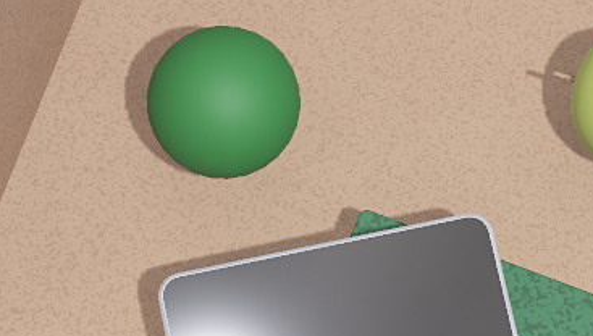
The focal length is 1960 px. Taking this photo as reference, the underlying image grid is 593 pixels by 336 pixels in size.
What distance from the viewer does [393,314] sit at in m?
0.816

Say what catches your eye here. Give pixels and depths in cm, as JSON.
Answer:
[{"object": "phone", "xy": [338, 325], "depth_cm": 81.5}, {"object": "ball", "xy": [223, 102], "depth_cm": 82.2}]

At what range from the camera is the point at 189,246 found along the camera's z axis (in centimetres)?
86.7

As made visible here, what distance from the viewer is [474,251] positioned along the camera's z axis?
822mm

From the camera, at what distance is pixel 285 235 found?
869 millimetres

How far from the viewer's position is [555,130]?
885 mm
